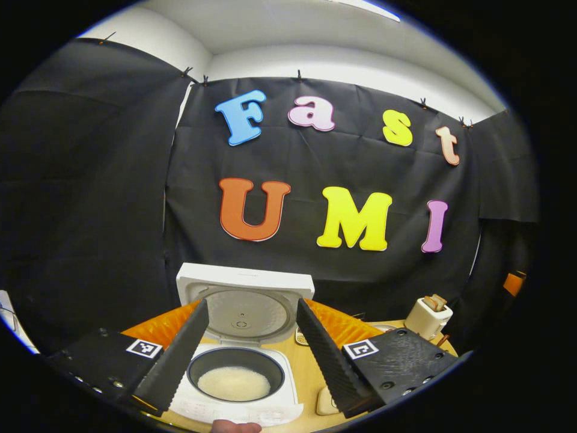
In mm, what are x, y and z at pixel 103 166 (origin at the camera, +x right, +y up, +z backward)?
(-650, 212, -418)

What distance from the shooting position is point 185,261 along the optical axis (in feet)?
2.581

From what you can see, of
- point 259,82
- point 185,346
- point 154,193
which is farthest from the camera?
point 259,82

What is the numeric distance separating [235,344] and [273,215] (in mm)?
585

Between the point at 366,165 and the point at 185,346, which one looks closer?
the point at 185,346

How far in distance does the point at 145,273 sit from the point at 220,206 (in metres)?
0.507

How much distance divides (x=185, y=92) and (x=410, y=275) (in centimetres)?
154.5

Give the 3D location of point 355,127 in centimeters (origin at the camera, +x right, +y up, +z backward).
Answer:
(33.8, 48.1, -79.3)

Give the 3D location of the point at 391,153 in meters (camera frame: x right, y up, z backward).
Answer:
(0.508, 0.337, -0.785)

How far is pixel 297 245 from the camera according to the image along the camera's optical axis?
2.628ft

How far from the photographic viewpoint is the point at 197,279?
0.792ft

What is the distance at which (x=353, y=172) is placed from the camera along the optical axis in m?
0.805

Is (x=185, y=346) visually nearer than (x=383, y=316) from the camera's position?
Yes

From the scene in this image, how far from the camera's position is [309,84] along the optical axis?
2.560 ft

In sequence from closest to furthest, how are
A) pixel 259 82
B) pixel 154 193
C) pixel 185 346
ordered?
pixel 185 346 → pixel 154 193 → pixel 259 82

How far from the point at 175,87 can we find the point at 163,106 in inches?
6.58

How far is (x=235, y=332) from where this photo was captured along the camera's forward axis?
1.027ft

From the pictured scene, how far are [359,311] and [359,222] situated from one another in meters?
0.476

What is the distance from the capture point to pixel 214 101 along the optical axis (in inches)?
30.86

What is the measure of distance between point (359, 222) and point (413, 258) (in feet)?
1.102

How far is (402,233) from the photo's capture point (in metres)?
0.770

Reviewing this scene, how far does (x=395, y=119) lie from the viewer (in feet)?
2.528
